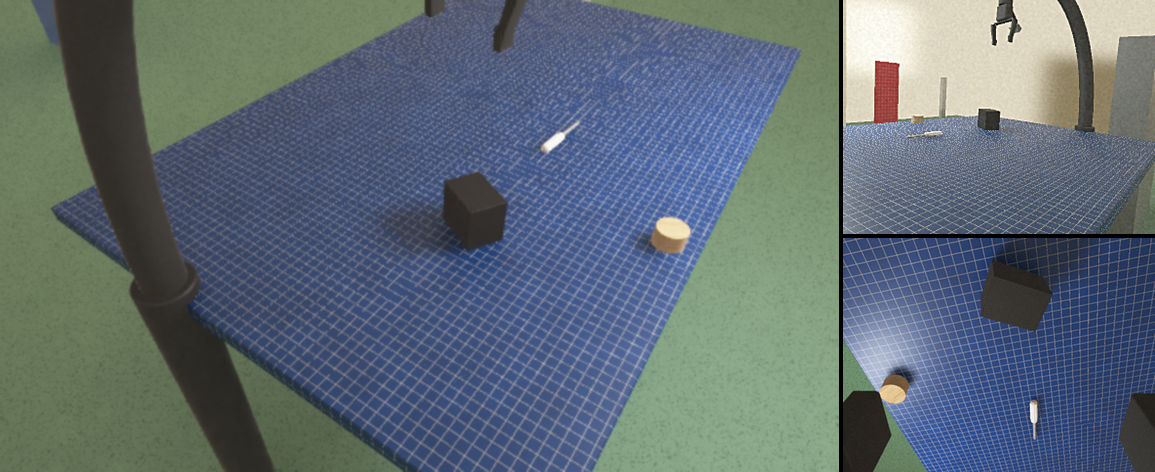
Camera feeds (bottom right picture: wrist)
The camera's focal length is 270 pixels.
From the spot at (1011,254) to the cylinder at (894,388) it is 32.2 cm.
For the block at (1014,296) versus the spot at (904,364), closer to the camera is the block at (1014,296).
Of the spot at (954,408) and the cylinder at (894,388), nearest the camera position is the cylinder at (894,388).
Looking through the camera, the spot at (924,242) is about 39.1 cm away.
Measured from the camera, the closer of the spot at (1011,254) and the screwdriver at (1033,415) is the spot at (1011,254).
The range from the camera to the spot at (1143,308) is 47.1 cm.
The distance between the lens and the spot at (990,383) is 54.8 cm.
